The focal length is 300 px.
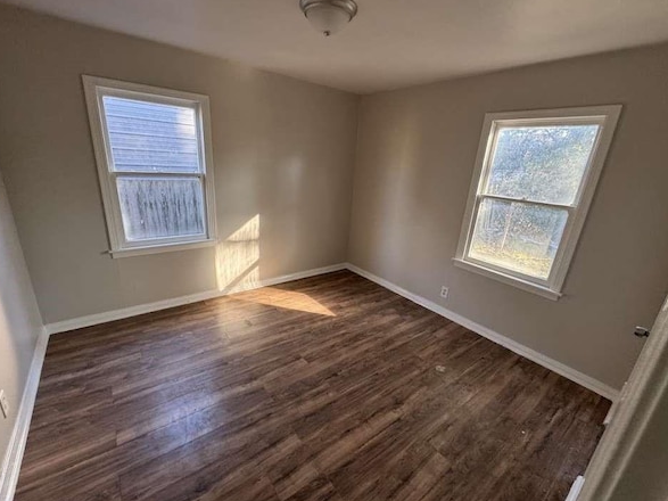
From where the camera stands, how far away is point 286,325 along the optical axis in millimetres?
2935

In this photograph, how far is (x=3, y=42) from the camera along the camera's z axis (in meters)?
2.00

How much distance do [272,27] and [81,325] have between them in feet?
9.58

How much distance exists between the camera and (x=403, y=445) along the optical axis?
1.76m

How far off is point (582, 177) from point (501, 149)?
683 millimetres

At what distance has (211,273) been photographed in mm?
3325

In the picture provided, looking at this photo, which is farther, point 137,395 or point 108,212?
point 108,212

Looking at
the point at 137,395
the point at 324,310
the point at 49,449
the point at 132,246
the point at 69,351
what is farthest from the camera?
the point at 324,310

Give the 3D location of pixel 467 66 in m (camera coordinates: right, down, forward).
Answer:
(1.11, -1.53, 2.57)

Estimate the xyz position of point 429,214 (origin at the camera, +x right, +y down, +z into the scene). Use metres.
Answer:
(1.05, -0.39, 3.33)

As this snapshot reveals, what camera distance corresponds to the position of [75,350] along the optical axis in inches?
93.5

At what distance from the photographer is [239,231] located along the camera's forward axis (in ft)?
11.2

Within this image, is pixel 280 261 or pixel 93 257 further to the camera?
pixel 280 261

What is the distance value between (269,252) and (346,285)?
110 cm

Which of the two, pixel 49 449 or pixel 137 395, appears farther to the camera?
pixel 137 395

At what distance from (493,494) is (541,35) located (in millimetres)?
2655

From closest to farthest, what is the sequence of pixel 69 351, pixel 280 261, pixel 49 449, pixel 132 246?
1. pixel 49 449
2. pixel 69 351
3. pixel 132 246
4. pixel 280 261

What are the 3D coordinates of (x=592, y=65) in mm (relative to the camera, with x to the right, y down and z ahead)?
(1794, -1280, 2147)

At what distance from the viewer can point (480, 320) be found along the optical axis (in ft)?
9.81

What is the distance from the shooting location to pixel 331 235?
430 cm

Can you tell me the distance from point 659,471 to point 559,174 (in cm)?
261

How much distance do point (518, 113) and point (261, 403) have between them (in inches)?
118

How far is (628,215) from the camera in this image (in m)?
2.09
